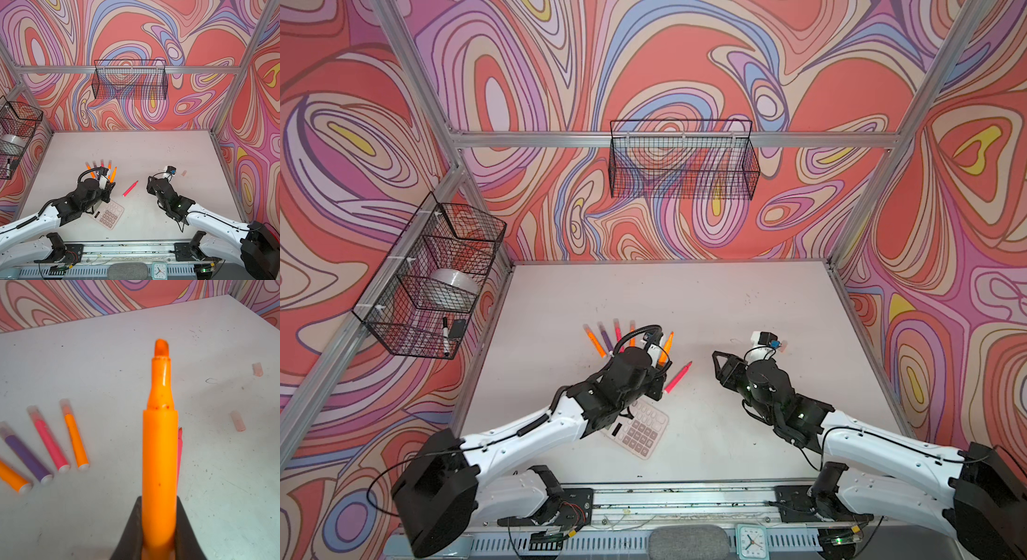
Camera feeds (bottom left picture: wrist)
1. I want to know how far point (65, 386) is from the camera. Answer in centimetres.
33.5
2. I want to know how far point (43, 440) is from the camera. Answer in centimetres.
26.6
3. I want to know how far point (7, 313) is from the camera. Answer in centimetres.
42.2
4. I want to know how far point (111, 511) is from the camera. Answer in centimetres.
22.6
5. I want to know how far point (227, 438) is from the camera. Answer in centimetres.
28.1
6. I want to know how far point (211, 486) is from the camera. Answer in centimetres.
24.0
